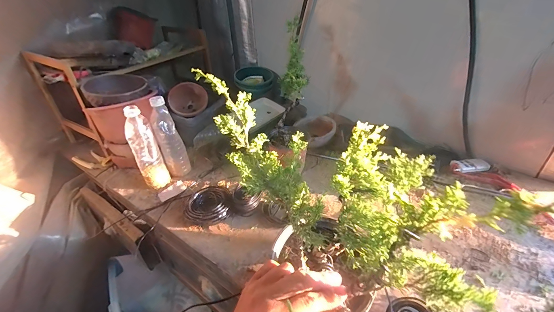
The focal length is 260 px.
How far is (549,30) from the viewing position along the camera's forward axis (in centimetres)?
50.1

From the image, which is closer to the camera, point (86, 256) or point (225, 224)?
point (225, 224)

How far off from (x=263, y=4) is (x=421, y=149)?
682 millimetres

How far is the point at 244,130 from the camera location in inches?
10.32

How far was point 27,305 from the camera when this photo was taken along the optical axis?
2.241ft

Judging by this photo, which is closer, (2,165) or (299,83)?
(299,83)

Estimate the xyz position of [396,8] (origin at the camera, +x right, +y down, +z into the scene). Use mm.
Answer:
(316, -391, 686)

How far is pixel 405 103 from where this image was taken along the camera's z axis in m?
0.747

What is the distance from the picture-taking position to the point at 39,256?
0.647 meters

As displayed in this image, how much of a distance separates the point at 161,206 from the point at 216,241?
6.70 inches

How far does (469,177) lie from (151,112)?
0.765m

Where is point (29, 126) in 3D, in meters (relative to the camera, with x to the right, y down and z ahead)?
(-0.678, -0.080, 0.709)

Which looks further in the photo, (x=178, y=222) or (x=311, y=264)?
(x=178, y=222)

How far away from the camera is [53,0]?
0.695 metres

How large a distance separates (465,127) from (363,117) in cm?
25.7

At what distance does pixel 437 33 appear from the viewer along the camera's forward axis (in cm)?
67.5

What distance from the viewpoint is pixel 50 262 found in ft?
2.183

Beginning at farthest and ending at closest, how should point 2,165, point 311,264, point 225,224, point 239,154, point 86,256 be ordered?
point 86,256, point 2,165, point 225,224, point 311,264, point 239,154

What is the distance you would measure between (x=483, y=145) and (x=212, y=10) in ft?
3.342

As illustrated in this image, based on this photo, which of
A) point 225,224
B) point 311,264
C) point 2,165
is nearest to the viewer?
point 311,264

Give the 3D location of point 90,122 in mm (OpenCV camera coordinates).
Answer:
(-463, -83, 644)

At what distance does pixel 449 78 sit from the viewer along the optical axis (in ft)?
2.224

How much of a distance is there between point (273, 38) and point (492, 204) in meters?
0.803
